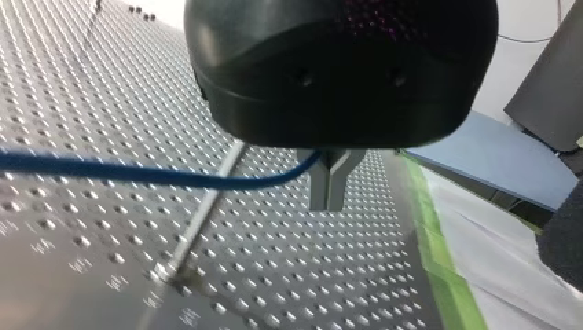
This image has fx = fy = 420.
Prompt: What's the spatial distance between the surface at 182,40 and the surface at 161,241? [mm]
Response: 587 mm

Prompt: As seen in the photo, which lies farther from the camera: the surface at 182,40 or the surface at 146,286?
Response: the surface at 182,40

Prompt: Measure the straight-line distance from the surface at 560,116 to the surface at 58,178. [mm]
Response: 1330 mm

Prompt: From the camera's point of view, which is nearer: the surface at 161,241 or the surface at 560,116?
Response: the surface at 161,241

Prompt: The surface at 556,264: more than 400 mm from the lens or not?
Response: yes

